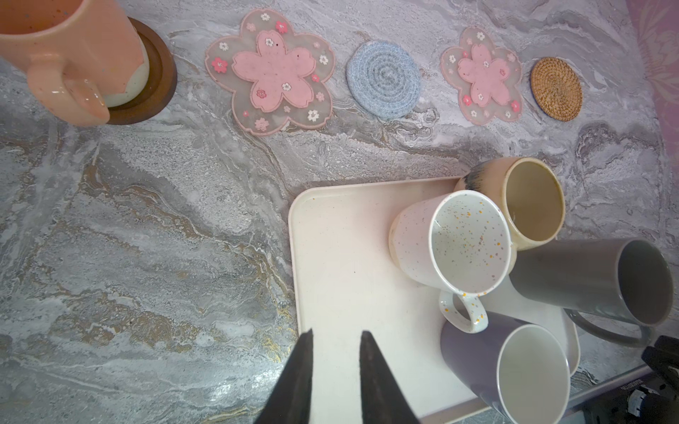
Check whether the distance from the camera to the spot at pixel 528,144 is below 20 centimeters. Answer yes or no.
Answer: No.
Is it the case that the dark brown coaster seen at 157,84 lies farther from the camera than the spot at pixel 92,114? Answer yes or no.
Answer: Yes.
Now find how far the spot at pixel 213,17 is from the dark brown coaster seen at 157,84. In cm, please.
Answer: 11
